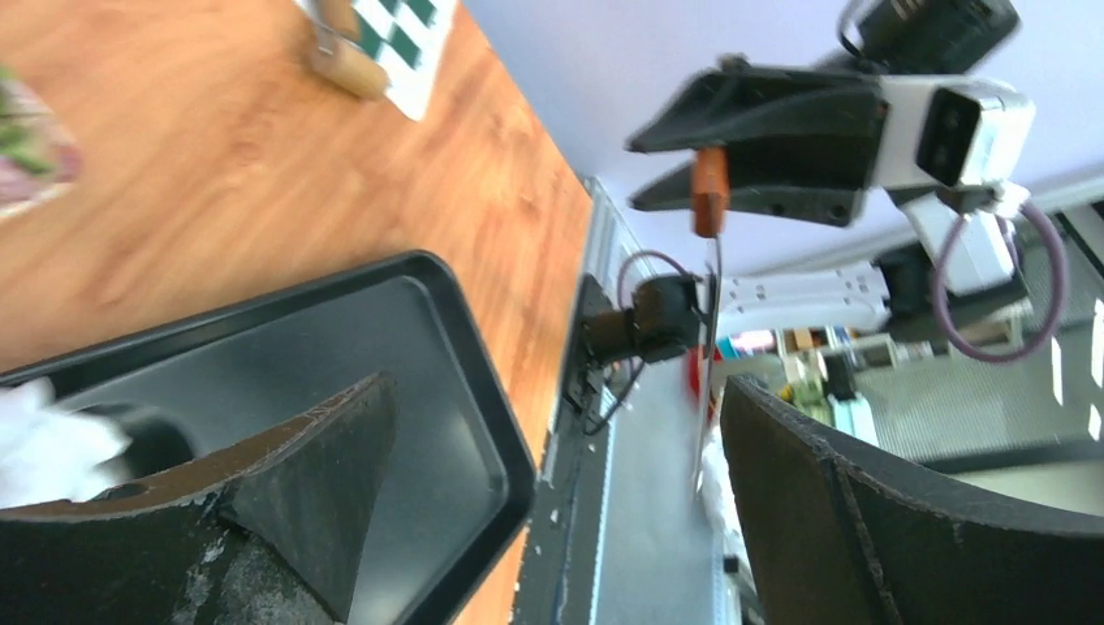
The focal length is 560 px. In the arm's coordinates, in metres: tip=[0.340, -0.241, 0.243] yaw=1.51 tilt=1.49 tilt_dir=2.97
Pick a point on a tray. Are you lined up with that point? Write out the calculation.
Tray: pixel (240, 365)
Spot straight below the gripper: (152, 499)
Gap right in the image ≈ 0.017 m
Gap up in the image ≈ 0.078 m
Image right, in the arm's axes = (cos(yaw), sin(yaw)) = (cos(1.51), sin(1.51)) = (0.061, 0.998)
Image up, in the arm's axes = (-sin(yaw), cos(yaw)) = (-0.998, 0.061)
Move = gap right × image right + gap up × image up = 0.017 × (0.061, 0.998) + 0.078 × (-0.998, 0.061) = (-0.077, 0.022) m
Goal = tip + move = (0.340, -0.241) + (-0.077, 0.022) = (0.263, -0.219) m
Length of the move = √((-0.077)² + 0.022²) = 0.080 m
Lined up (within 0.02 m)? 0.080 ≥ 0.02, so no
